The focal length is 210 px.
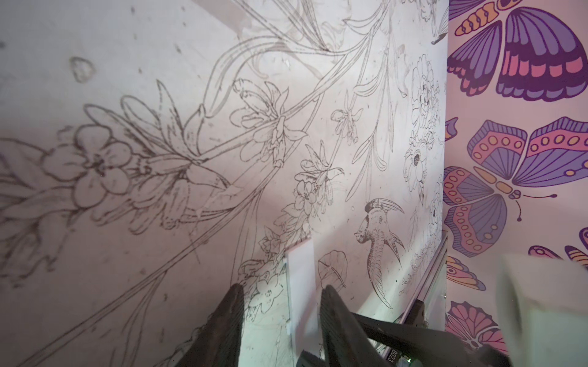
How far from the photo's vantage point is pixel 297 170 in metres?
0.13

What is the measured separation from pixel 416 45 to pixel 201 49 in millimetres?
281

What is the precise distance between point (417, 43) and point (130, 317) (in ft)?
1.16

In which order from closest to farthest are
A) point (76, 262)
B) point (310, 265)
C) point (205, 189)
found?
point (76, 262)
point (205, 189)
point (310, 265)

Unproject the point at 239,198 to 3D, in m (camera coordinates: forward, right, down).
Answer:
(0.101, -0.022, 0.008)

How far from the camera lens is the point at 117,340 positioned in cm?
7.2

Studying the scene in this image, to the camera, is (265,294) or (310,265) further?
(310,265)

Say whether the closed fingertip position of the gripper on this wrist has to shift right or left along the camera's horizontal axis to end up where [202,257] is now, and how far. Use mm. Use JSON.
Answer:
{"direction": "left", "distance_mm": 36}

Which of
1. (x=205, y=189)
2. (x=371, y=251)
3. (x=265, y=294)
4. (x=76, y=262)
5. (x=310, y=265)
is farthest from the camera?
(x=371, y=251)

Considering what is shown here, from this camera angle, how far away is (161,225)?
7.9 cm

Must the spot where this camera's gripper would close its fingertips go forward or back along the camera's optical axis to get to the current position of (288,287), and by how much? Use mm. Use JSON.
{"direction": "forward", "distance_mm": 34}

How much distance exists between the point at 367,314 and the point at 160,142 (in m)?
0.24

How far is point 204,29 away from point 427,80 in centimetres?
32.8

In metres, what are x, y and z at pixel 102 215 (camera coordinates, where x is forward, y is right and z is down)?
(0.067, -0.059, 0.011)

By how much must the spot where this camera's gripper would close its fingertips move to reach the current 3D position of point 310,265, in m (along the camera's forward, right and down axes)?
(0.047, 0.018, 0.004)

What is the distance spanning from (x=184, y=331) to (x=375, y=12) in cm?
24.8

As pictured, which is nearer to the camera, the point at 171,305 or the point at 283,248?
the point at 171,305

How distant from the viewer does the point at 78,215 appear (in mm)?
63

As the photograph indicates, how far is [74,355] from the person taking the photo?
6.5 cm

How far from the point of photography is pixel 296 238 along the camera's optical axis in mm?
130

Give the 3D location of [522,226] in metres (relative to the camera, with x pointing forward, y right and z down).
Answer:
(0.370, 0.430, 0.078)

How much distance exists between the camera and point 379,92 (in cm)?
19.4

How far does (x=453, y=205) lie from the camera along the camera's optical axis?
438 mm

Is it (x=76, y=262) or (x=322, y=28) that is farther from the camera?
(x=322, y=28)

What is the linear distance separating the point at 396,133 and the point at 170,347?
9.92 inches

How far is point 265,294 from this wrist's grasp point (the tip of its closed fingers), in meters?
0.03

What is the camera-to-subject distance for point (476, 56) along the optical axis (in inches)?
14.22
